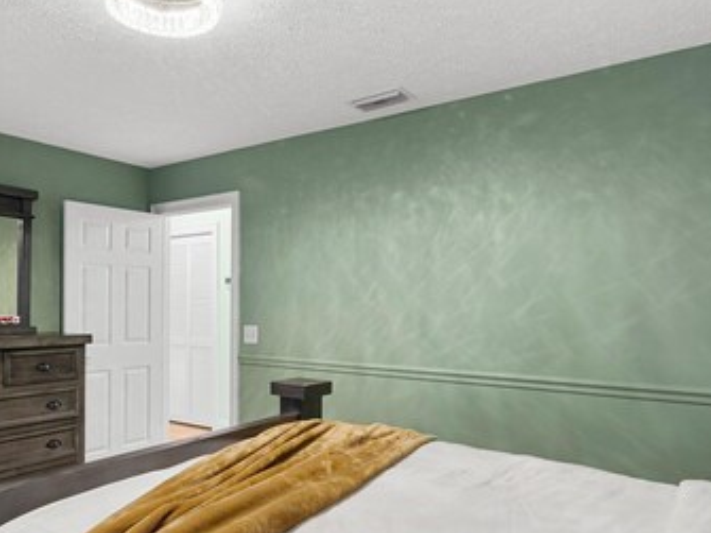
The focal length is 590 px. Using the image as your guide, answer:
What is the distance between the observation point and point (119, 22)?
221 centimetres

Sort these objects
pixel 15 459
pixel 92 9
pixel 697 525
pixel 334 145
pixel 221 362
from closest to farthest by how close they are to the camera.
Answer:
pixel 697 525
pixel 92 9
pixel 15 459
pixel 334 145
pixel 221 362

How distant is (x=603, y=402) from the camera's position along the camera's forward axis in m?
2.88

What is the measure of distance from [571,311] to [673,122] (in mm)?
947

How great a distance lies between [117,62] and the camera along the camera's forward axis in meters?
2.72

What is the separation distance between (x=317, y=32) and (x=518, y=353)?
6.06 ft

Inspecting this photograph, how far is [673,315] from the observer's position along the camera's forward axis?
2.77 meters

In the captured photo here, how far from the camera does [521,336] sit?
3116 mm

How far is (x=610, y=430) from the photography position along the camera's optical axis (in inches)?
112

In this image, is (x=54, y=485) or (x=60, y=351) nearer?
(x=54, y=485)

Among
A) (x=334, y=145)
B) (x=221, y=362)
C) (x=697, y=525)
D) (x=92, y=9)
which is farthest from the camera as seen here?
(x=221, y=362)

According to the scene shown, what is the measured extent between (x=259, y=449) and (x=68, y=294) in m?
2.78

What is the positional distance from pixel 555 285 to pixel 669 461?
0.94 m

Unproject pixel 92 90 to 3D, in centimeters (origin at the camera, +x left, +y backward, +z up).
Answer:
(140, -305, 92)

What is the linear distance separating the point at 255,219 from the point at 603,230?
223 centimetres

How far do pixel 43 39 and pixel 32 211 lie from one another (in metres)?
1.73

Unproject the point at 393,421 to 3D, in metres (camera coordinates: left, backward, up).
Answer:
(-0.21, -3.48, -0.93)

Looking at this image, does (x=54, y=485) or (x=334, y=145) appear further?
(x=334, y=145)

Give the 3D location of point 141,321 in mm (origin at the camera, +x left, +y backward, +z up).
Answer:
(1674, -4391, -433)

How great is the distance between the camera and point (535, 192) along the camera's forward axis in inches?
123

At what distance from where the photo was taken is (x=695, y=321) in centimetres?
272

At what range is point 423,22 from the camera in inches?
97.0
